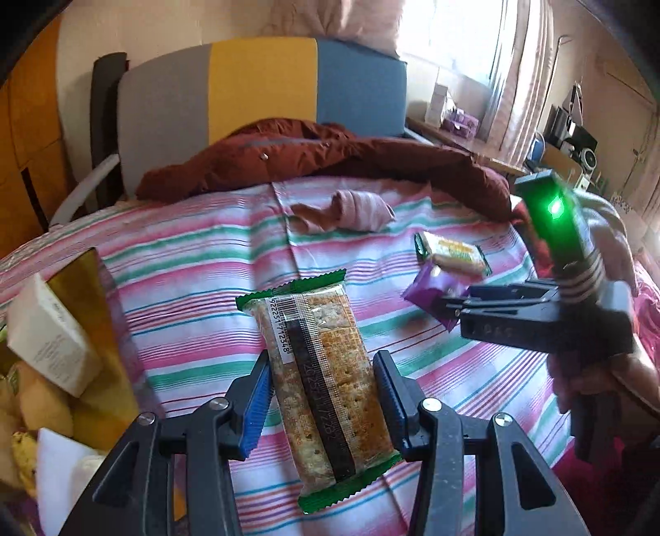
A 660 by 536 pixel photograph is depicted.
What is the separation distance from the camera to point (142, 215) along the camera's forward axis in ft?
1.00

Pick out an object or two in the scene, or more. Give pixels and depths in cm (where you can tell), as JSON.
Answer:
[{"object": "long cracker packet", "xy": [320, 383], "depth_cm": 10.0}, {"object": "white carton", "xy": [50, 334]}, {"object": "box", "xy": [95, 297]}, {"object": "purple pouch", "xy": [429, 288], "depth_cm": 21.9}, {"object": "striped bedsheet", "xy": [198, 288], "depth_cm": 22.8}]

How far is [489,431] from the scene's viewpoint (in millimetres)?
60

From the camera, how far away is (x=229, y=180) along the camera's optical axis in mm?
332

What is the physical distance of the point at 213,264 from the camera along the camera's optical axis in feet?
0.82

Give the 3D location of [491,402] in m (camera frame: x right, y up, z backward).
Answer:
(0.149, -0.102, -0.175)

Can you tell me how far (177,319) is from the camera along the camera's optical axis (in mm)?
202

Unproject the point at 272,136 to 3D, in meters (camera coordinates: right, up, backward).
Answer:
(-0.083, 0.245, -0.352)

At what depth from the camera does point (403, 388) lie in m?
0.09

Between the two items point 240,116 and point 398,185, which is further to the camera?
point 240,116

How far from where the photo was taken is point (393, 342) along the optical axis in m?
0.21

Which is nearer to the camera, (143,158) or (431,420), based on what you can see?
(431,420)

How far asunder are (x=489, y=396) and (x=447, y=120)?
4.252 ft

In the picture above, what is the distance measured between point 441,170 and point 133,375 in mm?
536

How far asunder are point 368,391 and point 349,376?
0.01 m

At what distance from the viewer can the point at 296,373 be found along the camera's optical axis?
0.10 metres

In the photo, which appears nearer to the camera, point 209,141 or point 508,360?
point 508,360

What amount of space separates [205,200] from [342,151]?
23.8 centimetres
